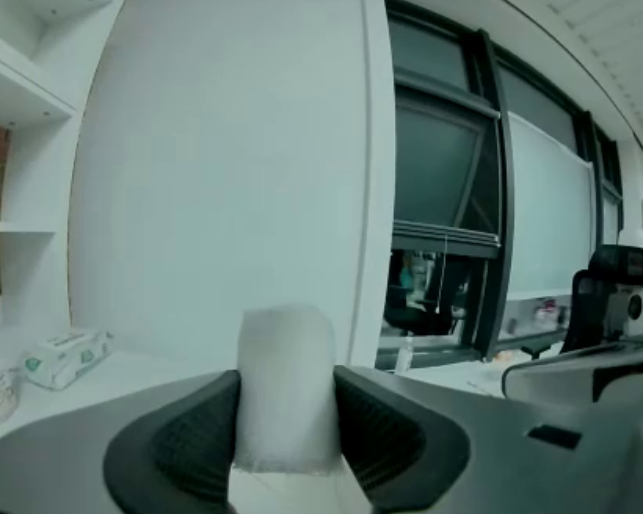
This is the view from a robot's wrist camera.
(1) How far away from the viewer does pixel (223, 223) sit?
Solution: 25.9 in
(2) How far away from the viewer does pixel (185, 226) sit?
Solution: 24.8 in
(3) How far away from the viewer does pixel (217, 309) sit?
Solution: 26.4 in
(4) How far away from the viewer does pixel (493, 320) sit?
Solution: 49.4 in
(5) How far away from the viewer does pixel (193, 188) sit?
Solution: 24.7 in
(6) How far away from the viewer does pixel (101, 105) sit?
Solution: 20.2 in
